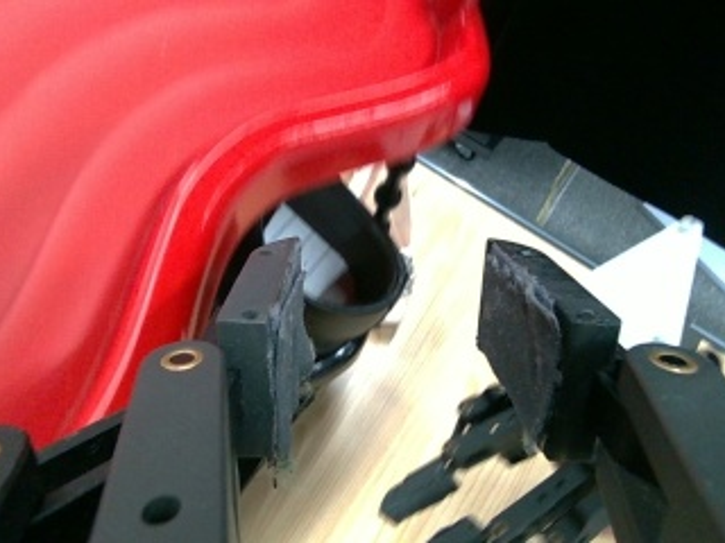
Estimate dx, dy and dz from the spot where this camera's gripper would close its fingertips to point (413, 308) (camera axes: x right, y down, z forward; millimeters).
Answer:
(44, 35, 375)

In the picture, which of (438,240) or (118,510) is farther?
(438,240)

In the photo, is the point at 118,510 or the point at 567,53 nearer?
the point at 118,510

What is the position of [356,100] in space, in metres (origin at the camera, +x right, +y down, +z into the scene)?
(-0.002, -0.047, 0.136)

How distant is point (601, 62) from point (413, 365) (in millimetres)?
996

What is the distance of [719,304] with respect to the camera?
1.333 m

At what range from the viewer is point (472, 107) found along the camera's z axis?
16.2 centimetres

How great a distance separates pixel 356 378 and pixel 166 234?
34.1 centimetres

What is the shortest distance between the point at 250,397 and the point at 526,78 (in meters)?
1.339

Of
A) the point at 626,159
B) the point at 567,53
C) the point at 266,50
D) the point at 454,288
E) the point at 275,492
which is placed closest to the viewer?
the point at 266,50

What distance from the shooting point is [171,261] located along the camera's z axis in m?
0.113

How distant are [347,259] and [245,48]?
0.558 feet

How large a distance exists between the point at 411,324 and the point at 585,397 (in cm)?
39.9

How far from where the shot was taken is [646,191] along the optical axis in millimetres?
1272

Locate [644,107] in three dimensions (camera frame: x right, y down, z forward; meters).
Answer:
(0.638, -0.372, 1.130)

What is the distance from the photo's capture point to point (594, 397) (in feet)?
0.258

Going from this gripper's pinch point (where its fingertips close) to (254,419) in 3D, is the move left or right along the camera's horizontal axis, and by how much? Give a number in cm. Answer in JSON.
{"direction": "left", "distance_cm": 2.3}

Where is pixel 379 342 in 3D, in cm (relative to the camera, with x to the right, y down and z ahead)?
(1.5, 6.6, 46.0)

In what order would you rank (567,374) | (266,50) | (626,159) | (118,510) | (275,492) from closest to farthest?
1. (118,510)
2. (567,374)
3. (266,50)
4. (275,492)
5. (626,159)

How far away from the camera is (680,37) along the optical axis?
100.7 centimetres

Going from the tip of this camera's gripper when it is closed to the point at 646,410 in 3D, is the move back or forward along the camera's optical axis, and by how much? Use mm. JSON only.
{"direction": "back", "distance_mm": 49}

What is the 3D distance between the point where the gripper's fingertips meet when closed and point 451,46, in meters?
0.105

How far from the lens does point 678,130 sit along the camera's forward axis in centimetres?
112.2

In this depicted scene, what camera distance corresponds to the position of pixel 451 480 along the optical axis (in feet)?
0.836

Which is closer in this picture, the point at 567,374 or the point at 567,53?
the point at 567,374

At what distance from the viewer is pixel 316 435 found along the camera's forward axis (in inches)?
15.87

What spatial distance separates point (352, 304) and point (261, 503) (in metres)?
0.177
